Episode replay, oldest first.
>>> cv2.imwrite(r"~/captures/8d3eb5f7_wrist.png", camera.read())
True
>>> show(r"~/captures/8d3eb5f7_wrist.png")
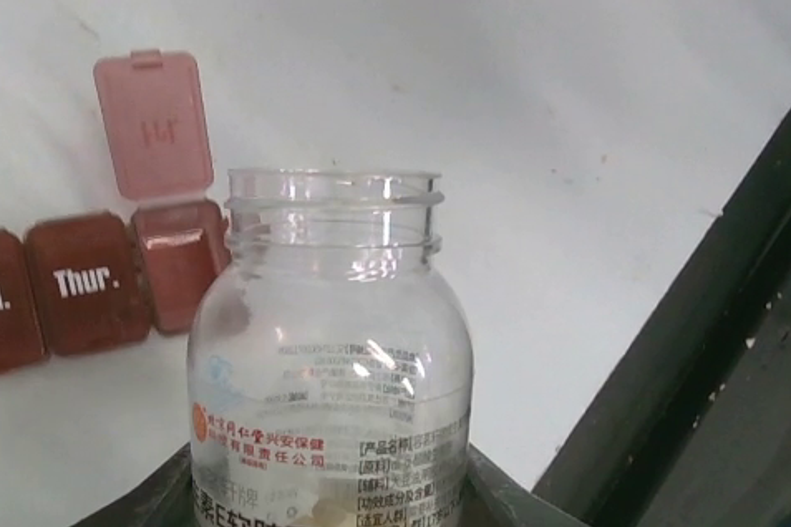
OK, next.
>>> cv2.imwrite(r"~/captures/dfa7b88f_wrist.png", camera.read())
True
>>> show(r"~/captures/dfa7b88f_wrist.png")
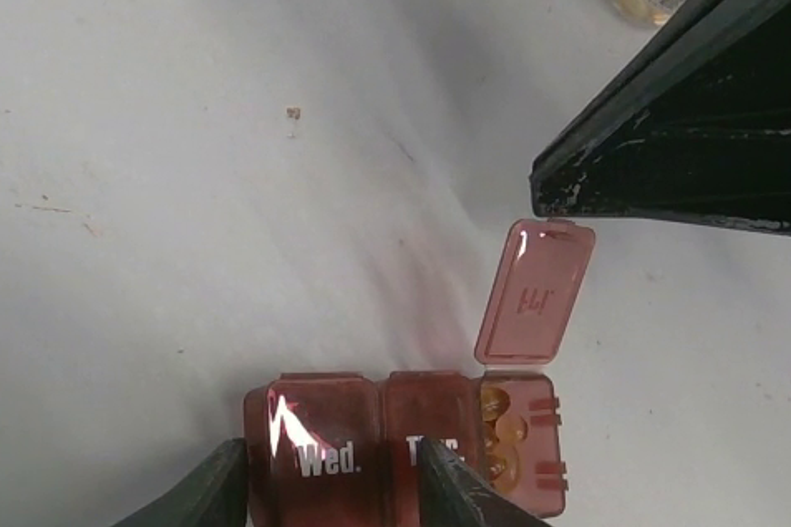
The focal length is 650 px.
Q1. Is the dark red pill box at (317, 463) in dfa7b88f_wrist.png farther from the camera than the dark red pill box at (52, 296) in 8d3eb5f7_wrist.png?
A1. Nope

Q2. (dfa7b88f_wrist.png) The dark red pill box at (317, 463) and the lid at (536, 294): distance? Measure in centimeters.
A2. 7.1 cm

